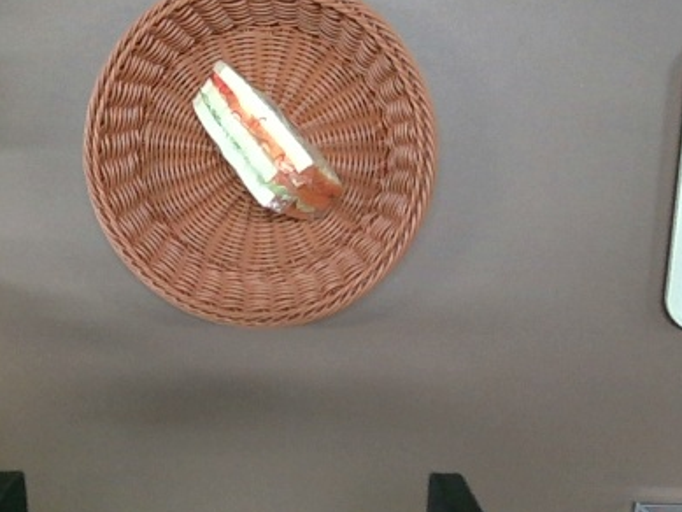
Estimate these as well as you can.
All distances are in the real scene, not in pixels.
[INFO] range the point at (213, 6) to the point at (444, 458): 46.8cm
[INFO] farther item, the point at (463, 221) vs the point at (258, 107): the point at (463, 221)
[INFO] lens-to-point at (270, 30) distance: 58.1cm
[INFO] the point at (407, 202) z distance from camera: 58.0cm
[INFO] deeper of the point at (213, 6) and the point at (444, 458): the point at (444, 458)
[INFO] the point at (235, 239) distance to camera: 61.4cm
